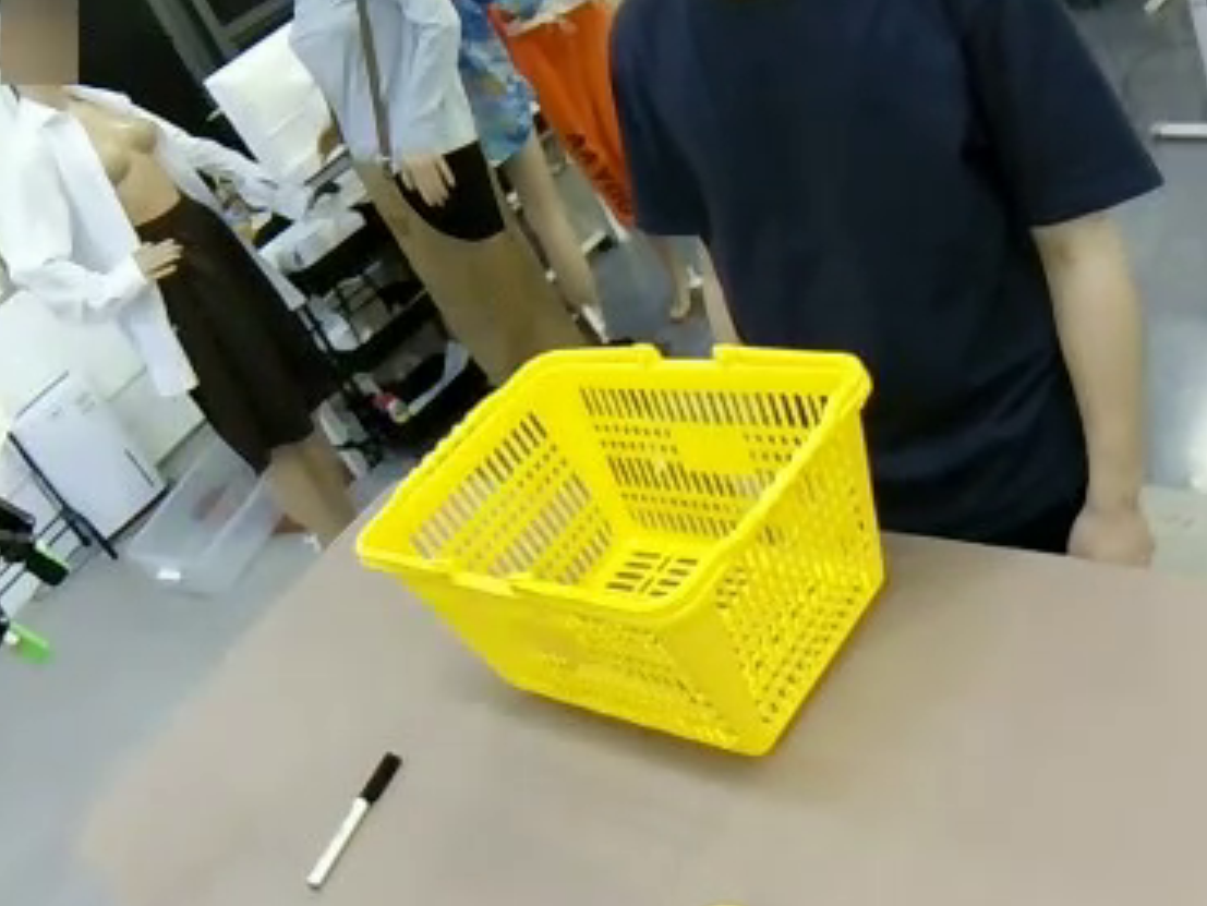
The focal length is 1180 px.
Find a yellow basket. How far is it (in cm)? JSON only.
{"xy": [642, 531], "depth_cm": 106.0}
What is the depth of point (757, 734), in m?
0.804
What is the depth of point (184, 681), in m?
3.065
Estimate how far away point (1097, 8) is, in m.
4.248
